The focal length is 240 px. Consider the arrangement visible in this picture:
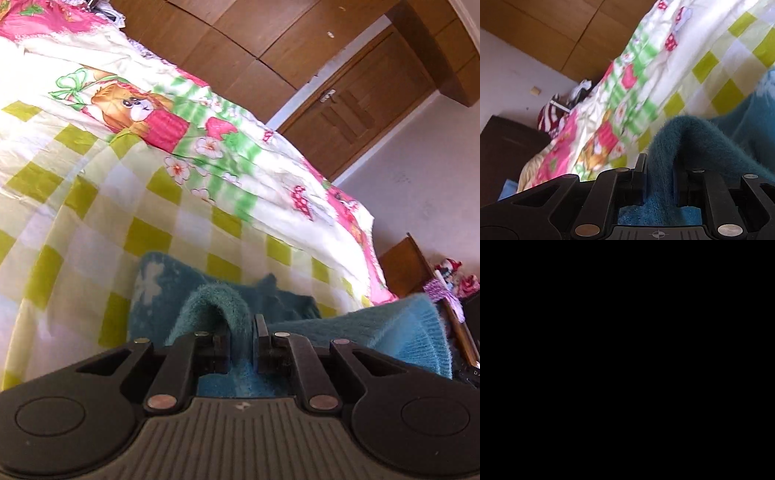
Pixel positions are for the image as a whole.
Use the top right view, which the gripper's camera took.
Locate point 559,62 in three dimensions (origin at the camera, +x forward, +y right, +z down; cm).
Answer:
(244.3, -72.7, -58.5)

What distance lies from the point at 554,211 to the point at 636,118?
550mm

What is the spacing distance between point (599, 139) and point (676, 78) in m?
0.35

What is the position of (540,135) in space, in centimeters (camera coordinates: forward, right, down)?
(170.9, -63.6, 12.0)

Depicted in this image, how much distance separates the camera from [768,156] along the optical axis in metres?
0.19

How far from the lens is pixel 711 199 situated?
0.07 m

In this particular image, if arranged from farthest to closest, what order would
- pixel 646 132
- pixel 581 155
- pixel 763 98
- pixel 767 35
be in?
1. pixel 581 155
2. pixel 646 132
3. pixel 767 35
4. pixel 763 98

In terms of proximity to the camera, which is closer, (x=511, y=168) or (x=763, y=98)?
(x=763, y=98)

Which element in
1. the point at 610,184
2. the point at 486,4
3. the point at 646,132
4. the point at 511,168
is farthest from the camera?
the point at 486,4

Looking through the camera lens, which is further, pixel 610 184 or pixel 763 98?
pixel 763 98

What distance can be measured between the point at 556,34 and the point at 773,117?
7.741 feet

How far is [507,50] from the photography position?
2245 millimetres

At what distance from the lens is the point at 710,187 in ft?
0.26

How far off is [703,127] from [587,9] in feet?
7.21

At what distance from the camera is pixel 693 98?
0.44 m

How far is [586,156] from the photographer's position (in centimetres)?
80.5

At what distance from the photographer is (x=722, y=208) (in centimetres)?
6.6

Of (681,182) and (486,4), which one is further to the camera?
(486,4)

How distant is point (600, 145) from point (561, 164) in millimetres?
518

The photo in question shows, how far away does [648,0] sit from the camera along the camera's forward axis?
197.3cm

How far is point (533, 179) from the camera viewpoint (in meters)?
1.22

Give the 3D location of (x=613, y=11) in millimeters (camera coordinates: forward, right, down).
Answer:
(2055, -145, -971)

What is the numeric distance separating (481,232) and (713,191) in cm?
7.5
